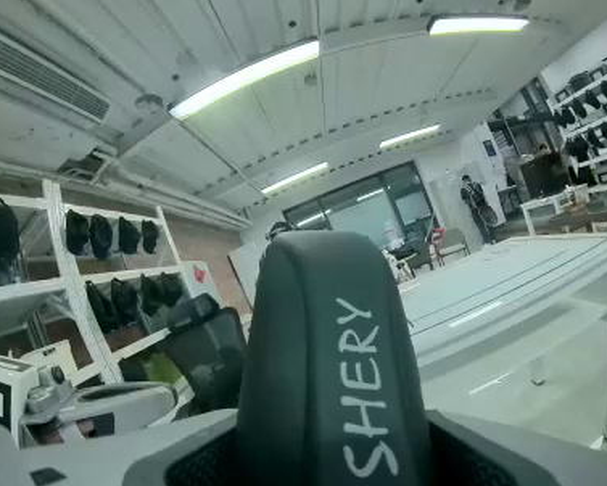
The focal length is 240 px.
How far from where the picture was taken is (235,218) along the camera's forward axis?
4724mm

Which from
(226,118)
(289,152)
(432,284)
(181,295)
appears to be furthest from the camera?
(289,152)

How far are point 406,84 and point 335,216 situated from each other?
9.141 ft

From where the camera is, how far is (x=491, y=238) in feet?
13.44

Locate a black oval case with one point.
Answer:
[330,433]

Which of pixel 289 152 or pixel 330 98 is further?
pixel 289 152

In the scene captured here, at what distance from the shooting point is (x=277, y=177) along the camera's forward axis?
4.64 meters

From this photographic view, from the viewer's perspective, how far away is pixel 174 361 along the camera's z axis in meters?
1.33

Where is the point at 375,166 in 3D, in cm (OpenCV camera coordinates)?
(147.5, -164.5, 496.0)

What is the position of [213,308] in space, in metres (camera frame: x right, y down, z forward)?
(-0.609, 0.416, 1.556)

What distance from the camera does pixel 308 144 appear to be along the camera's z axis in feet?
12.77

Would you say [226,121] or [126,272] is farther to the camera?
[226,121]

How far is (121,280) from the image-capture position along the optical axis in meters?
1.29

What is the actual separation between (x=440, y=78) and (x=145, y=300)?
14.214 feet

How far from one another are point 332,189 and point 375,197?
3.016ft

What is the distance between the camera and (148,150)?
2512mm

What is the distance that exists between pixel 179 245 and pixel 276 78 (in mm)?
2325

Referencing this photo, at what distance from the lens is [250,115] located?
2750 mm
